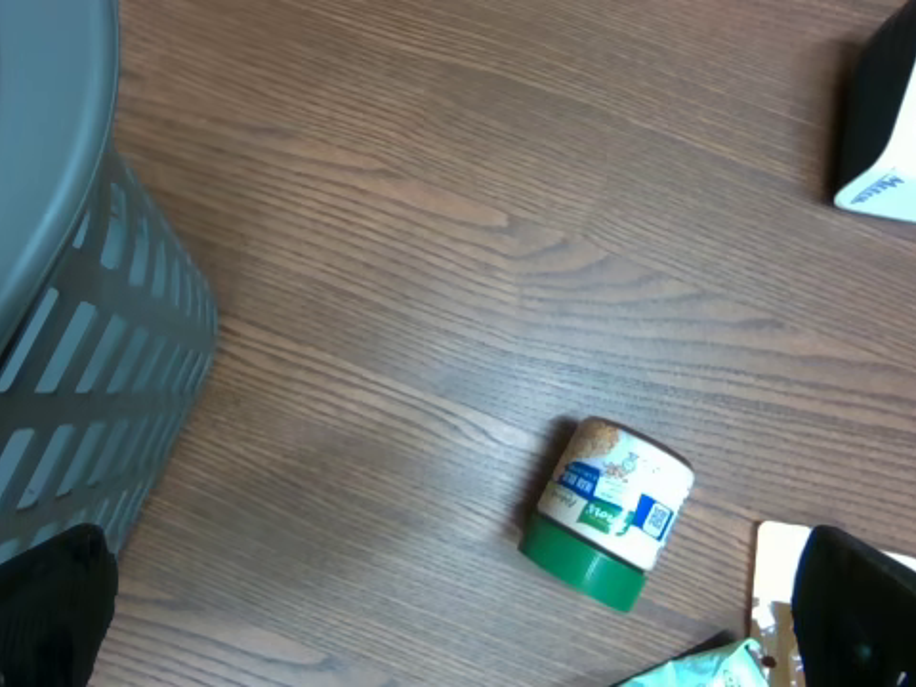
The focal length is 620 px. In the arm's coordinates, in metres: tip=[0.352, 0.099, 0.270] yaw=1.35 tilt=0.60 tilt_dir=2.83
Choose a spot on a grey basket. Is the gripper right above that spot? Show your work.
Grey basket: pixel (14, 308)
Where the gripper would land: (393, 465)
Gap right in the picture ≈ -0.065 m
Gap up in the picture ≈ 0.040 m
Picture right, in the arm's axes = (cos(yaw), sin(yaw)) = (cos(1.35), sin(1.35)) = (0.219, 0.976)
Picture up, in the arm's axes = (-sin(yaw), cos(yaw)) = (-0.976, 0.219)
Move = gap right × picture right + gap up × picture up = -0.065 × (0.219, 0.976) + 0.040 × (-0.976, 0.219) = (-0.053, -0.055) m
Target = tip + move = (0.352, 0.099) + (-0.053, -0.055) = (0.299, 0.044) m
Length of the move = √((-0.053)² + (-0.055)²) = 0.076 m
Lined up (within 0.02 m)? 0.076 ≥ 0.02, so no
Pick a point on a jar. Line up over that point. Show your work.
Jar: pixel (600, 527)
Where the gripper would land: (393, 465)
Gap right in the picture ≈ 0.101 m
Gap up in the picture ≈ -0.026 m
Picture right, in the arm's axes = (cos(yaw), sin(yaw)) = (cos(1.35), sin(1.35)) = (0.219, 0.976)
Picture up, in the arm's axes = (-sin(yaw), cos(yaw)) = (-0.976, 0.219)
Move = gap right × picture right + gap up × picture up = 0.101 × (0.219, 0.976) + (-0.026) × (-0.976, 0.219) = (0.047, 0.093) m
Target = tip + move = (0.352, 0.099) + (0.047, 0.093) = (0.399, 0.192) m
Length of the move = √(0.047² + 0.093²) = 0.104 m
Lined up already (within 0.02 m)? 0.104 ≥ 0.02, so no
